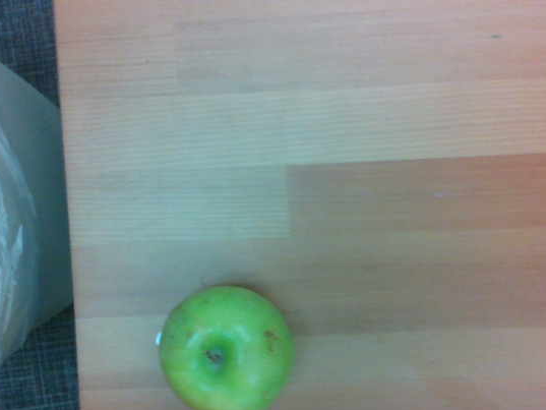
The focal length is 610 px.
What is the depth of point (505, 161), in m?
0.363
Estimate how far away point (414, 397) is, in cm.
36.2
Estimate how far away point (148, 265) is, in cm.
36.5
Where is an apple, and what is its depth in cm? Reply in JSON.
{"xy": [227, 351], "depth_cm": 30.4}
